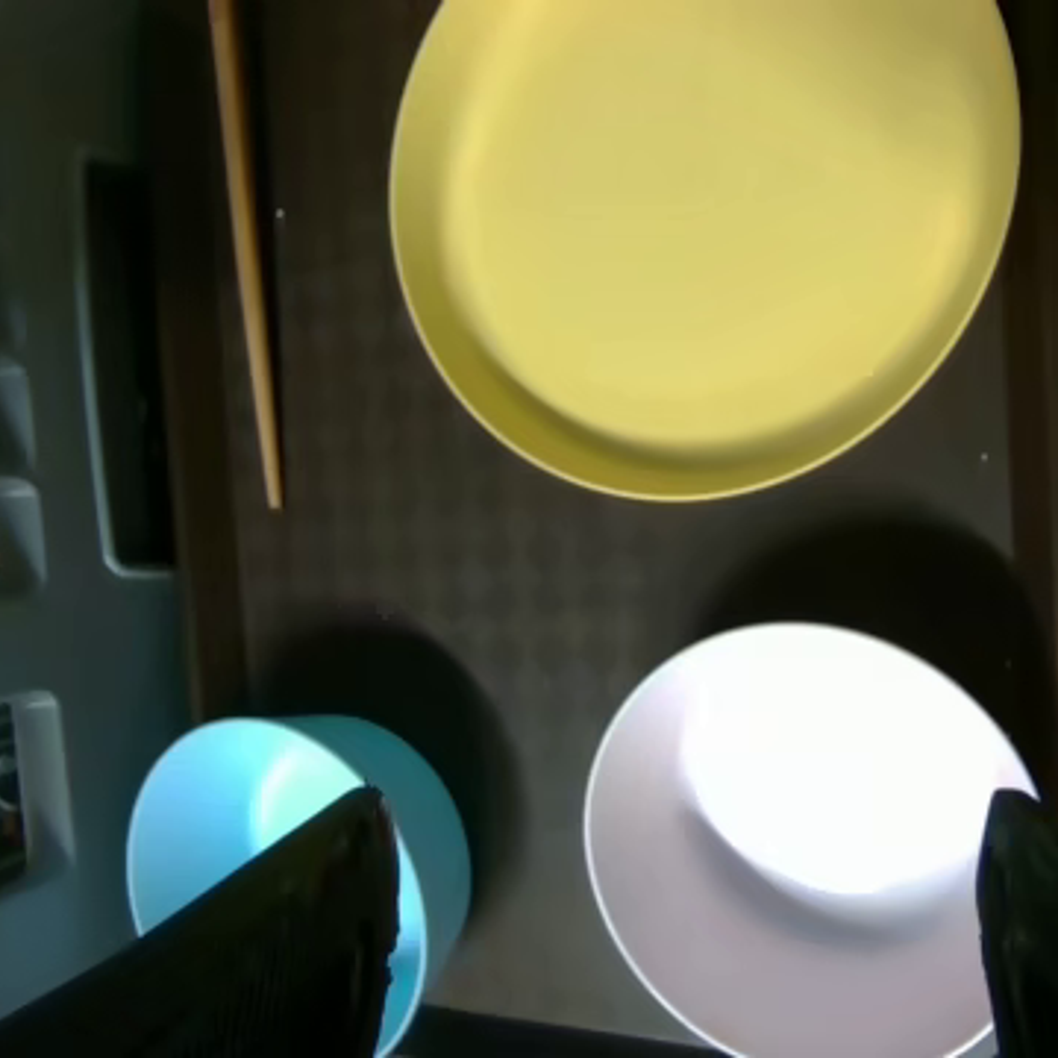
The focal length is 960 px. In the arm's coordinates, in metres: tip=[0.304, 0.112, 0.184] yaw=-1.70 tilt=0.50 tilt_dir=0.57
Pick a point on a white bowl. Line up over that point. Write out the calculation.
White bowl: at (806, 762)
Going straight down, the gripper lands at: (879, 634)
Offset right in the picture ≈ -0.025 m
Offset up in the picture ≈ -0.046 m
Picture right, in the arm's axes = (cos(yaw), sin(yaw)) = (cos(-1.70), sin(-1.70)) = (-0.129, -0.992)
Picture up, in the arm's axes = (-sin(yaw), cos(yaw)) = (0.992, -0.129)
Move = offset right * picture right + offset up * picture up = -0.025 * (-0.129, -0.992) + (-0.046) * (0.992, -0.129) = (-0.042, 0.031) m
Goal = tip + move = (0.304, 0.112) + (-0.042, 0.031) = (0.262, 0.143) m
Distance to move = sqrt((-0.042)^2 + 0.031^2) = 0.052 m
Already lined up (within 0.02 m)? 0.052 >= 0.02, so no
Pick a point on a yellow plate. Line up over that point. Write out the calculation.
Yellow plate: at (706, 174)
Going straight down, the gripper lands at: (879, 634)
Offset right in the picture ≈ -0.057 m
Offset up in the picture ≈ 0.129 m
Picture right, in the arm's axes = (cos(yaw), sin(yaw)) = (cos(-1.70), sin(-1.70)) = (-0.129, -0.992)
Picture up, in the arm's axes = (-sin(yaw), cos(yaw)) = (0.992, -0.129)
Move = offset right * picture right + offset up * picture up = -0.057 * (-0.129, -0.992) + 0.129 * (0.992, -0.129) = (0.135, 0.040) m
Goal = tip + move = (0.304, 0.112) + (0.135, 0.040) = (0.439, 0.152) m
Distance to move = sqrt(0.135^2 + 0.040^2) = 0.141 m
Already lined up (within 0.02 m)? 0.141 >= 0.02, so no
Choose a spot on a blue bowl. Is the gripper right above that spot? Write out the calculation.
Blue bowl: at (245, 780)
Going straight down, the gripper lands at: (879, 634)
Offset right in the picture ≈ -0.226 m
Offset up in the picture ≈ -0.071 m
Picture right, in the arm's axes = (cos(yaw), sin(yaw)) = (cos(-1.70), sin(-1.70)) = (-0.129, -0.992)
Picture up, in the arm's axes = (-sin(yaw), cos(yaw)) = (0.992, -0.129)
Move = offset right * picture right + offset up * picture up = -0.226 * (-0.129, -0.992) + (-0.071) * (0.992, -0.129) = (-0.041, 0.233) m
Goal = tip + move = (0.304, 0.112) + (-0.041, 0.233) = (0.263, 0.345) m
Distance to move = sqrt((-0.041)^2 + 0.233^2) = 0.237 m
Lined up (within 0.02 m)? 0.237 >= 0.02, so no
